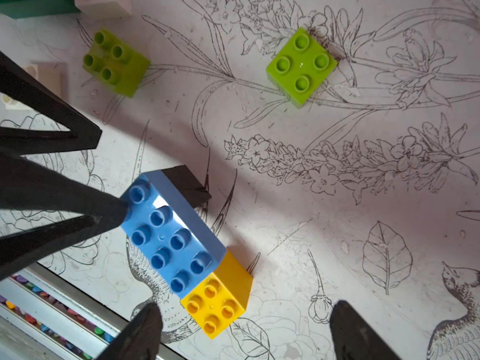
<question>With y pointing up, when moving the mouse from the long blue studded plastic brick seen at [164, 227] to the yellow brick seen at [214, 303], is the vertical offset negative or positive?
A) negative B) positive</question>
<answer>A</answer>
<question>Suppose the robot spins its wrist half a turn around the camera's viewing axis. Would the long blue studded plastic brick seen at [164, 227] then appear left or right of the lime brick seen at [302, 66]?
A) left B) right</question>
<answer>B</answer>
<question>Which should a helper touch first if told to work through the objects from left to right in this photo, the long blue studded plastic brick seen at [164, 227] or the lime brick seen at [302, 66]?
A) the long blue studded plastic brick B) the lime brick</question>
<answer>A</answer>
